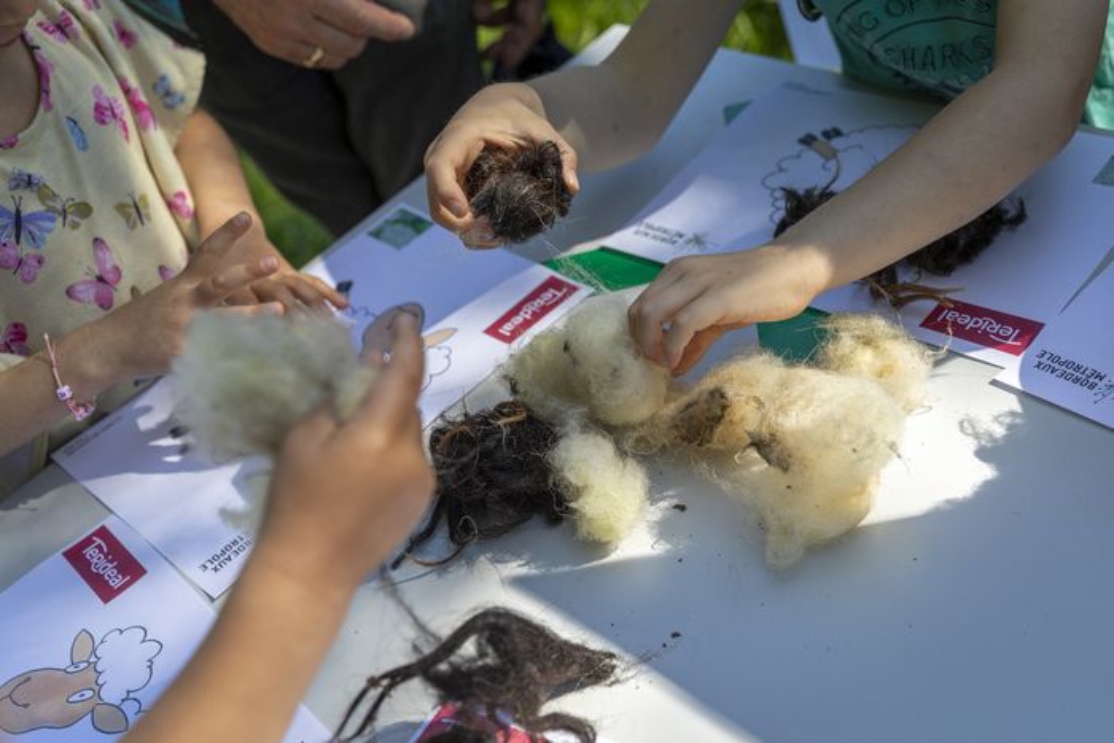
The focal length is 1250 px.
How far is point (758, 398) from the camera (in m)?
0.597
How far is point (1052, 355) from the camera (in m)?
0.629
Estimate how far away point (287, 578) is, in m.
0.425
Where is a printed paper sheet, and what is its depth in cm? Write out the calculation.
Location: (217, 494)
Edge pixels: (116, 513), (584, 288)
Span in the image = sqrt((584 - 116)^2 + (513 - 288)^2) = 519 px
Real span: about 28.6 cm
Depth = focal length * real span / span in the image = 1250 * 28.6 / 519 = 68.9 cm
